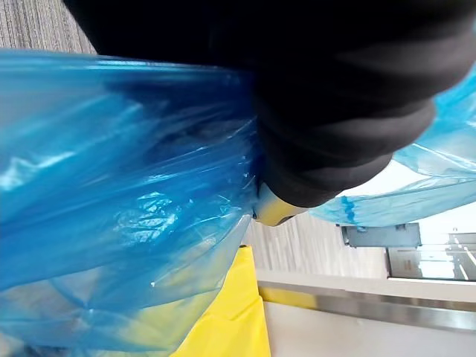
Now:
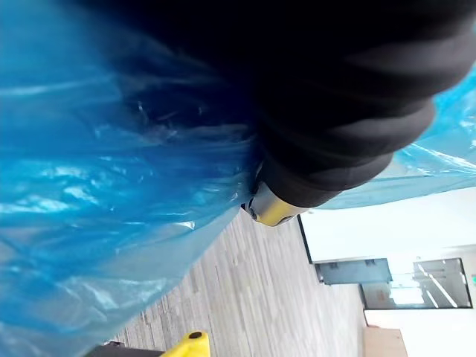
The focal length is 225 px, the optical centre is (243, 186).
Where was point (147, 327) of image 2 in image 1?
hidden
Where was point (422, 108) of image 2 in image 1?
on the gripper
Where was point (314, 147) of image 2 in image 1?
on the gripper
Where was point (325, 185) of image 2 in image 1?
on the gripper
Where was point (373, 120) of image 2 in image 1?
on the gripper
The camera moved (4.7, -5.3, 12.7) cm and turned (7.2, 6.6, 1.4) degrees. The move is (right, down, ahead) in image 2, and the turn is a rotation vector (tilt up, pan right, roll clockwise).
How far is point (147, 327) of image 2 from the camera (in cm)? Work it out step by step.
Match in image 1: hidden, so can't triangulate
Depth by eye: about 82.1 cm
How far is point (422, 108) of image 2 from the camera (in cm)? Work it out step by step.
Match in image 1: it moves with the camera, so can't triangulate
Depth by eye: about 6.7 cm
